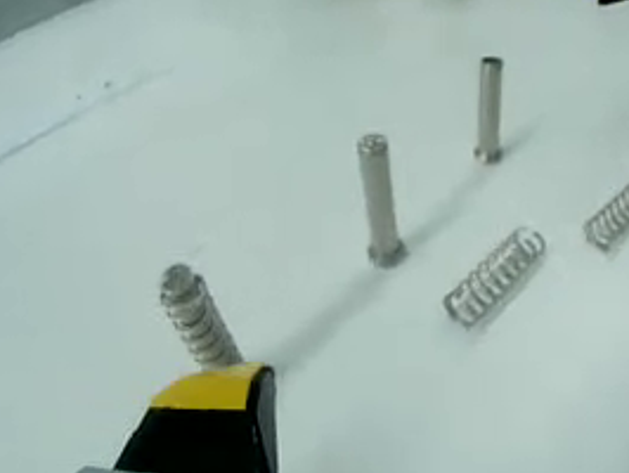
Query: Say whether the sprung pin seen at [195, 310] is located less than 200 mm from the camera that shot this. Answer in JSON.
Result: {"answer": true}
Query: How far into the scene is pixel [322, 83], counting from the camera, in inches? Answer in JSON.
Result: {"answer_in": 15.0}
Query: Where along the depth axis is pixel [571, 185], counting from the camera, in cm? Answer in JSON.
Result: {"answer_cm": 23.4}
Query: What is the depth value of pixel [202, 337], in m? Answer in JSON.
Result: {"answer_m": 0.158}
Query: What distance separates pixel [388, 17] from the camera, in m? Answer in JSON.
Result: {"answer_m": 0.492}
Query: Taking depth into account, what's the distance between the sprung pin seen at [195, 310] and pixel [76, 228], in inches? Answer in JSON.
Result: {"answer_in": 7.0}
